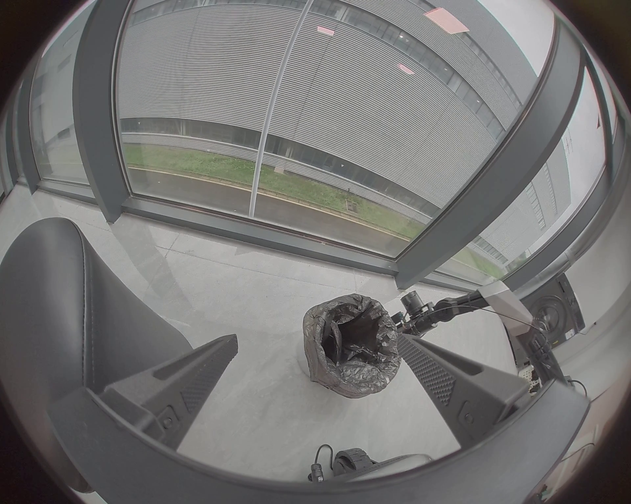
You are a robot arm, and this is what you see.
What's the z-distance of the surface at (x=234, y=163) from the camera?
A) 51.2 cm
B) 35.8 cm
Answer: A
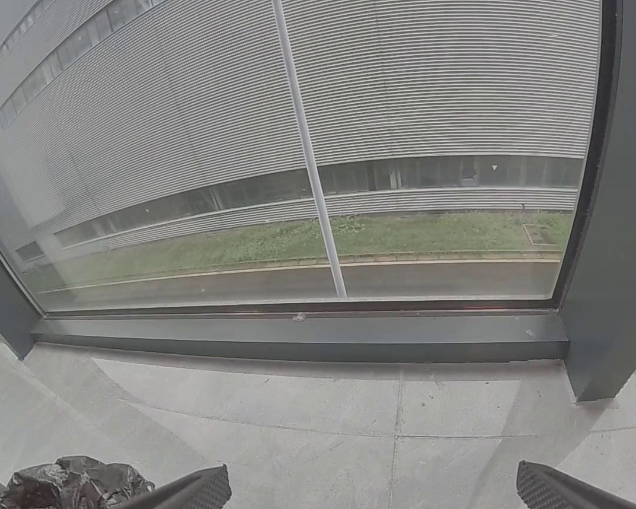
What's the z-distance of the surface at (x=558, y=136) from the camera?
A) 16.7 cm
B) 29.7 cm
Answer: B
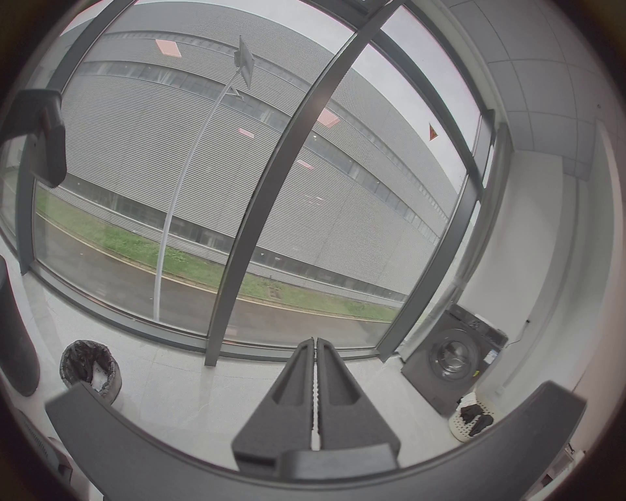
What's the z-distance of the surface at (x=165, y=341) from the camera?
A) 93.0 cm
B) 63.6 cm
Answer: B
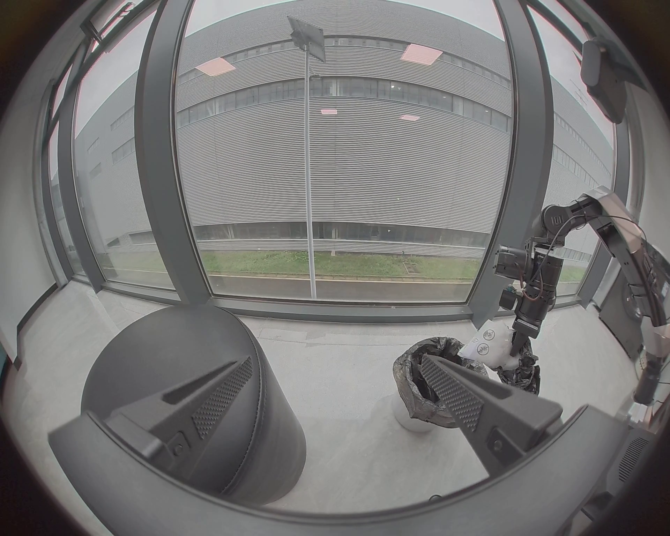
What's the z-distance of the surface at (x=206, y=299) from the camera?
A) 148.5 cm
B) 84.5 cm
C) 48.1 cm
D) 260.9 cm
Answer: B
